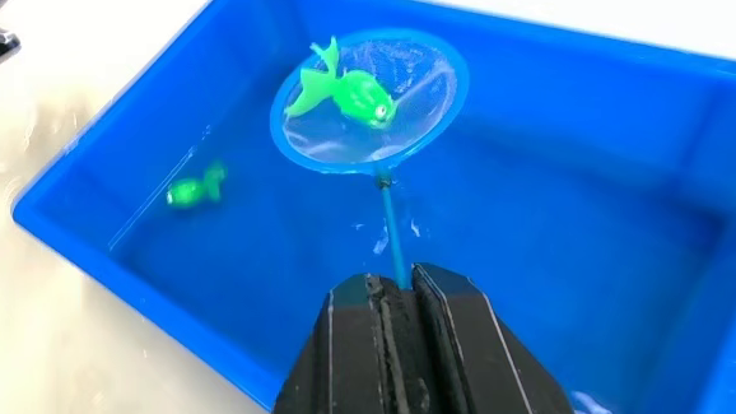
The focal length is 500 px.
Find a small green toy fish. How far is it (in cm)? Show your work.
Pixel: (187, 191)
Edges: (169, 204), (224, 178)
Apparent span = sqrt((224 - 169)^2 + (204 - 178)^2) = 61 px
Physical span ≈ 3.7 cm
Distance from the camera = focal length * physical span / apparent span = 500 * 3.7 / 61 = 30.3 cm
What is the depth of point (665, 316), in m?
0.204
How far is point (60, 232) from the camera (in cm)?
24.5
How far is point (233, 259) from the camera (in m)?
0.275
